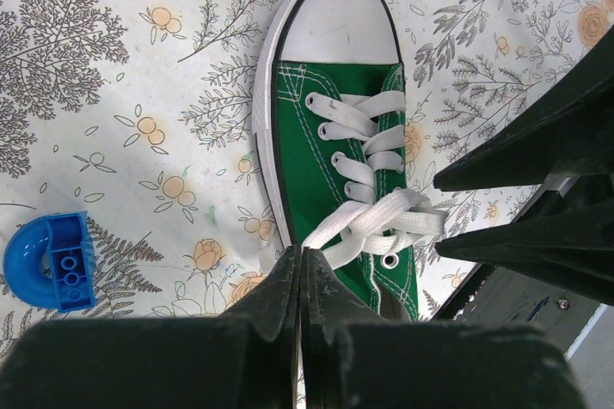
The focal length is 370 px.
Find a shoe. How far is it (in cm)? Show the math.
Position in the image: (328, 118)
Endpoints: (264, 183), (403, 145)
Size in pixels = sqrt((403 - 264)^2 + (183 - 145)^2) = 144 px
Actual size ≈ 8.0 cm
Depth = focal length * actual size / size in pixels = 370 * 8.0 / 144 = 20.6 cm
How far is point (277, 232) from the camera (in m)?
0.23
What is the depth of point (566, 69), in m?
0.32
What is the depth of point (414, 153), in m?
0.27
